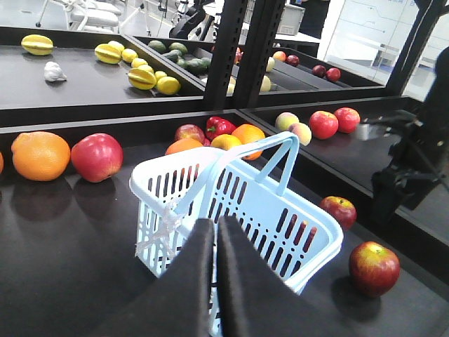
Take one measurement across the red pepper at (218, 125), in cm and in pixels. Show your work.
Actual span ≈ 7.2 cm
Endpoints: (206, 130), (230, 122)
Span in the image = √((230 − 206)² + (130 − 122)²) = 25 px
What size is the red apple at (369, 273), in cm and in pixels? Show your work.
Actual span ≈ 8.4 cm
Endpoints: (360, 291), (384, 247)
Span in the image = √((384 − 360)² + (291 − 247)²) = 50 px
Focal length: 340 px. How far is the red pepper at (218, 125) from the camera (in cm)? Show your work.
Distance from the camera = focal length × actual span ÷ span in the image = 340 × 7.2 ÷ 25 = 97.9 cm
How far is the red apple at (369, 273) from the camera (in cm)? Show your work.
Distance from the camera = focal length × actual span ÷ span in the image = 340 × 8.4 ÷ 50 = 57.1 cm
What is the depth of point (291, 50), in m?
2.25
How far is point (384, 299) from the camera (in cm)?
58.7
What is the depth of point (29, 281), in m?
0.47
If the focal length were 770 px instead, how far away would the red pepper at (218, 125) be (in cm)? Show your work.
Distance from the camera = focal length × actual span ÷ span in the image = 770 × 7.2 ÷ 25 = 221.8 cm
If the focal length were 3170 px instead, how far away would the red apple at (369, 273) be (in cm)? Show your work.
Distance from the camera = focal length × actual span ÷ span in the image = 3170 × 8.4 ÷ 50 = 532.6 cm
